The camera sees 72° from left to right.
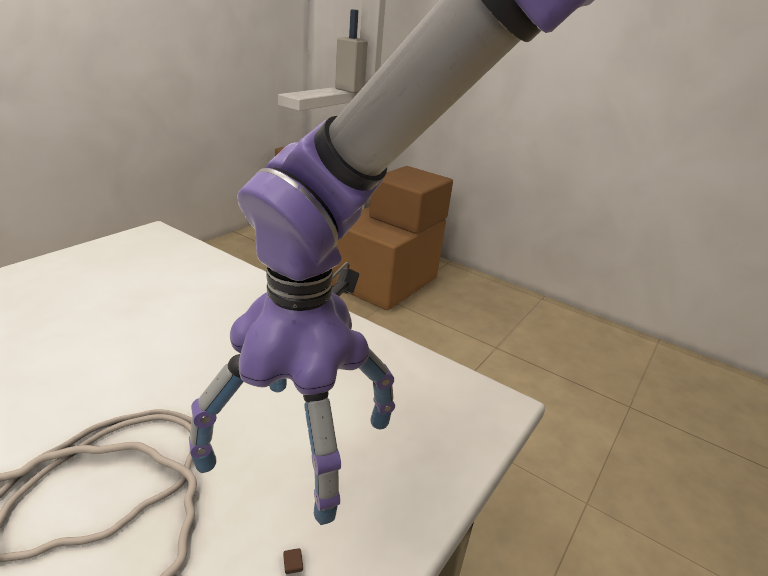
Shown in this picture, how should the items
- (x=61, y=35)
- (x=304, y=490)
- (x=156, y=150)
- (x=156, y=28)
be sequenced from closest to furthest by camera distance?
(x=304, y=490), (x=61, y=35), (x=156, y=28), (x=156, y=150)

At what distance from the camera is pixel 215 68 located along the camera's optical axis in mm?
2767

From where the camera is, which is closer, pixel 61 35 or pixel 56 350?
pixel 56 350

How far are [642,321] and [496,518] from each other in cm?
149.9

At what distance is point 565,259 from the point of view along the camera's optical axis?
2.772m

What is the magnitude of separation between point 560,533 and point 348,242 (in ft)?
5.138

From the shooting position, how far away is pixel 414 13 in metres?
2.766

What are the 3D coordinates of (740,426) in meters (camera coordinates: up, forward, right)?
(-0.557, 2.117, 1.435)

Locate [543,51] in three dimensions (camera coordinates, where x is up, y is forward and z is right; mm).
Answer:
(1109, 2467, 748)

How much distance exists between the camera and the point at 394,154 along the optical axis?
1.238ft

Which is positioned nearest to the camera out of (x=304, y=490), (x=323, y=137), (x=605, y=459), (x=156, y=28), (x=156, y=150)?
(x=323, y=137)

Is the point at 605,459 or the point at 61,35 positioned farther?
the point at 61,35

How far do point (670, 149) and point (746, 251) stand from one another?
55.0 cm

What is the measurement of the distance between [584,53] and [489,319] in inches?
51.24

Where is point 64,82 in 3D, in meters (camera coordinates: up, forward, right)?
(0.861, 2.203, -1.338)

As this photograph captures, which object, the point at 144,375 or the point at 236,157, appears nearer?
the point at 144,375

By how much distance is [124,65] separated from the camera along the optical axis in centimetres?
237.9

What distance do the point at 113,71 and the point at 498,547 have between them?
2455 mm

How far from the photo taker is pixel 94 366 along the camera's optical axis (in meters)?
1.008

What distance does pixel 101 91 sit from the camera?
233.7cm

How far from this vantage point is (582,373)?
232.8 cm

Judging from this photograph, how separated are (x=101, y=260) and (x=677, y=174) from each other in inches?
90.22

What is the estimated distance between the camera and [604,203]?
255.5 cm
